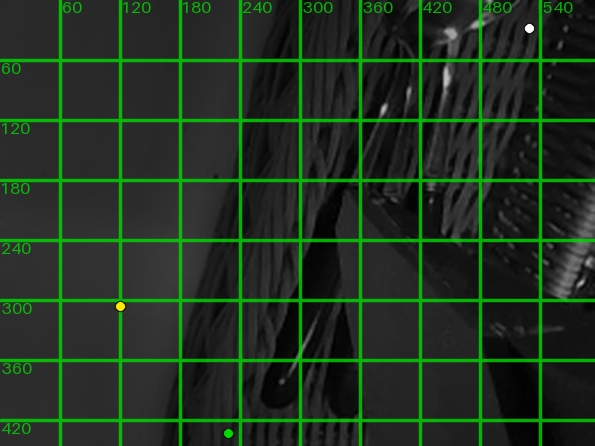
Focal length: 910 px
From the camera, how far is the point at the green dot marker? About 28.5 centimeters.
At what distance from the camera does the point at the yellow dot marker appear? About 32.1 centimeters.
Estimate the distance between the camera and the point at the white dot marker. Its depth is about 32.4 centimeters.
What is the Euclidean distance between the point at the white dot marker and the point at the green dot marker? Around 17.2 centimeters.
